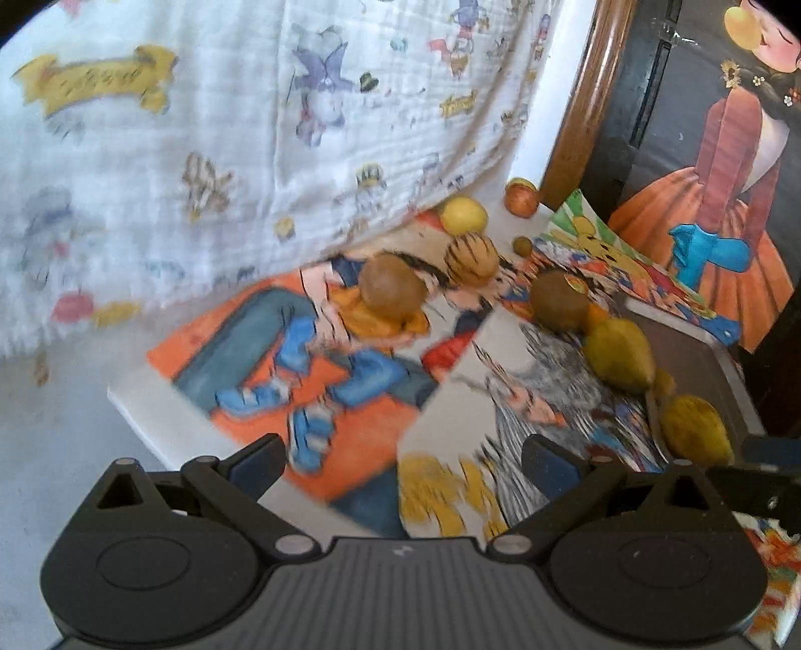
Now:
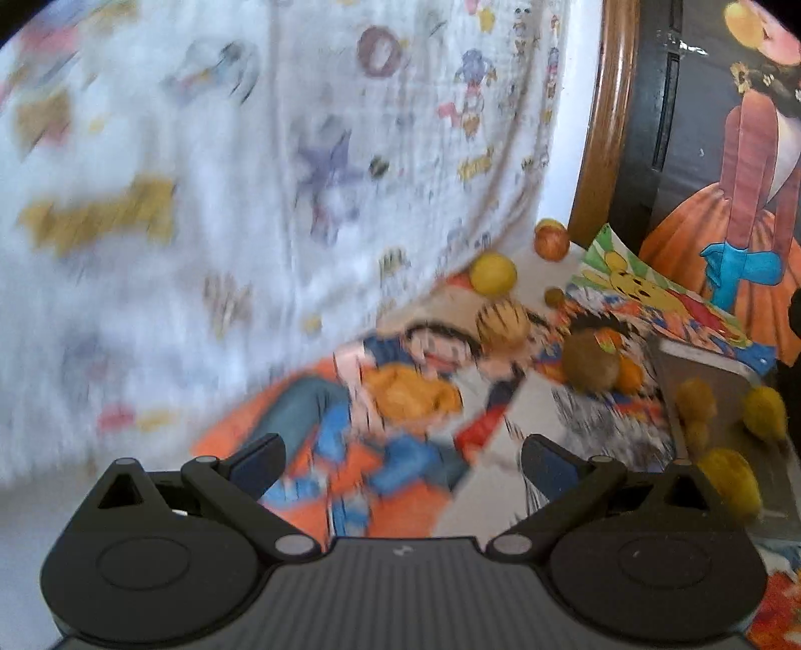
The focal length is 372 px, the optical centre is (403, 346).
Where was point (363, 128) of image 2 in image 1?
[359, 42]
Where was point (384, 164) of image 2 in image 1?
[374, 80]
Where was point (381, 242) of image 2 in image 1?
[361, 156]
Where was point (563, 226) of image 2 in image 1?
[535, 186]
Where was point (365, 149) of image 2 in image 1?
[358, 62]
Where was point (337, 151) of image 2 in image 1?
[332, 58]
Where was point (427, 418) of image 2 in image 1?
[394, 337]
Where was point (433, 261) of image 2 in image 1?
[408, 189]
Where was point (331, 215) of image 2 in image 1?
[318, 117]
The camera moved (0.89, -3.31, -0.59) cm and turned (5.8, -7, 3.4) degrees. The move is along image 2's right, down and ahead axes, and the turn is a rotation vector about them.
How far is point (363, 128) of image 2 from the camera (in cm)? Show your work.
Same point in image 1: (359, 42)
Lens distortion: too large to triangulate
Estimated depth ≈ 19.0 cm
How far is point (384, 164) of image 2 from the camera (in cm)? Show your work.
Same point in image 1: (374, 80)
Lens distortion: too large to triangulate
Estimated depth ≈ 21.8 cm
